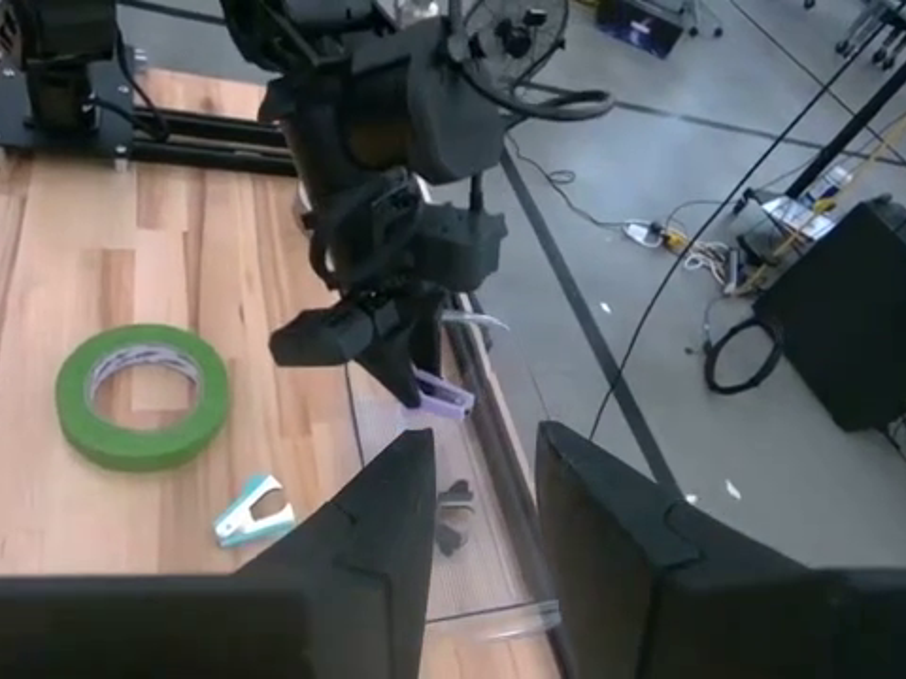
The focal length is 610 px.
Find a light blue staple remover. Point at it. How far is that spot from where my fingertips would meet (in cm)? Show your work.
Where the fingertips would meet: pixel (492, 446), depth ≈ 10.9 cm
Light blue staple remover: pixel (238, 529), depth ≈ 43.2 cm
Forward = object depth − fingertip depth = 43.2 − 10.9 = 32.3 cm
Right of the fingertips ≈ -14.8 cm
Down from the fingertips ≈ 11.4 cm
Total distance = √(forward² + right² + down²) = √(32.3² + (-14.8)² + 11.4²) = 37.3 cm
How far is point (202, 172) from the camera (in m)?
0.664
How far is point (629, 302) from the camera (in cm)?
223.7
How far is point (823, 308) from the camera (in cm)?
215.6
